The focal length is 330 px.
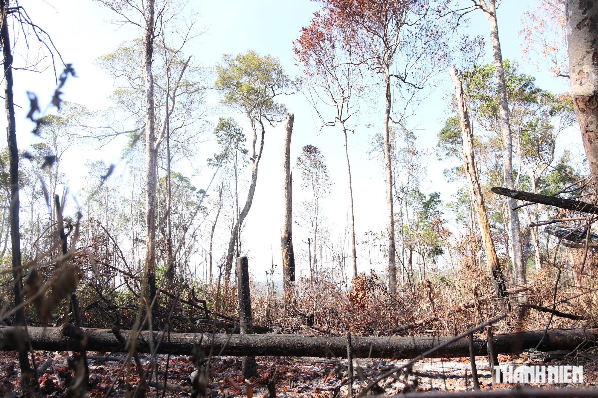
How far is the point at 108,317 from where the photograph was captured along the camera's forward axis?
14.6 feet

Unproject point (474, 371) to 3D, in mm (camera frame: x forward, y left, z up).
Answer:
(1576, -836, -820)

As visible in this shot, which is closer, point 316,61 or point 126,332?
point 126,332

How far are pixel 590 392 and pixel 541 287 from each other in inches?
202

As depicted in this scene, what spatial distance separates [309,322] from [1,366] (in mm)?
3539

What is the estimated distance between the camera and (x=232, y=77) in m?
15.8

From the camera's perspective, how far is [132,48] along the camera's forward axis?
14734 mm

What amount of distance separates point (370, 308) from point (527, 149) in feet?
45.9

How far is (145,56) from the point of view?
9570 millimetres

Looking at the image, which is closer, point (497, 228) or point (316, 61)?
point (316, 61)

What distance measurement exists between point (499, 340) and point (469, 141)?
409 cm

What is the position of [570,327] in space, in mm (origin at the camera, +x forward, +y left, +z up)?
(3510, -2871, -1357)

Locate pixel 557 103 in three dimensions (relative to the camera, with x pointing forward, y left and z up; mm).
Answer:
(14219, -11069, 4102)

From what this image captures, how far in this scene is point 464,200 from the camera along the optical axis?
20688 millimetres

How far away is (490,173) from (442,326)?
1565 centimetres

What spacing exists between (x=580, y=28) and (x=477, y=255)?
169 inches

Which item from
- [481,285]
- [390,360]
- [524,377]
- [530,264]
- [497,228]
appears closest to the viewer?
[524,377]

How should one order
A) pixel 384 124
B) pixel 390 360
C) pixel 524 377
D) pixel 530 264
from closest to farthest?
pixel 524 377, pixel 390 360, pixel 384 124, pixel 530 264

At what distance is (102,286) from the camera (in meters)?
4.07

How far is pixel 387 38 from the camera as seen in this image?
10.9 meters

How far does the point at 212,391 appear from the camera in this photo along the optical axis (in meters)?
2.52

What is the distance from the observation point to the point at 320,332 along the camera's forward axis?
4.21 meters
